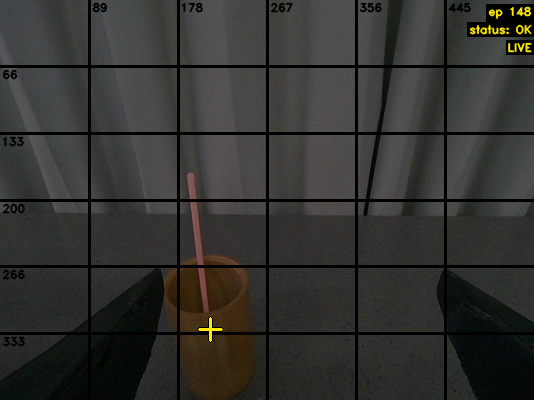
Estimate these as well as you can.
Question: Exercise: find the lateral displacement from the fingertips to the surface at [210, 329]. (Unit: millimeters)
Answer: left by 58

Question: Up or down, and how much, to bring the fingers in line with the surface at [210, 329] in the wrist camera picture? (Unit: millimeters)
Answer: down by 170

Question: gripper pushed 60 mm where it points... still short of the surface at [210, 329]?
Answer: yep

